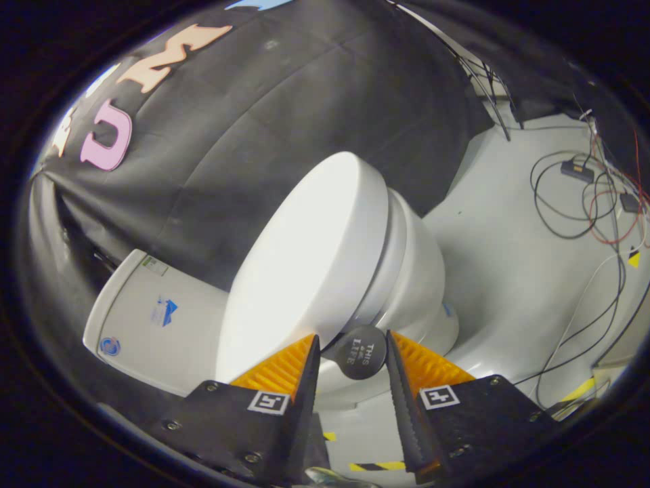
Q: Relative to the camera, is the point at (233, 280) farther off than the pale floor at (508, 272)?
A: yes
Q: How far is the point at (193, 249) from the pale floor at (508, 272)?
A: 40.0 inches
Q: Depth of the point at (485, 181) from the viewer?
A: 24.2 inches
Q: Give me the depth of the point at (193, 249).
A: 29.5 inches
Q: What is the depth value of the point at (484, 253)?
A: 19.7 inches
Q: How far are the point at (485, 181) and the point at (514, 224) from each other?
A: 9.8 inches
